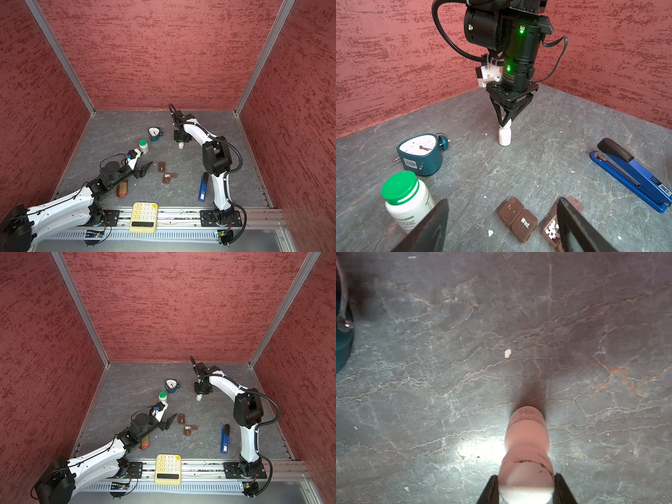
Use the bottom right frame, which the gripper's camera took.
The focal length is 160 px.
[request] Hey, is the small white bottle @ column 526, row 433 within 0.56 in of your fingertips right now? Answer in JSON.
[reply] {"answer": false}
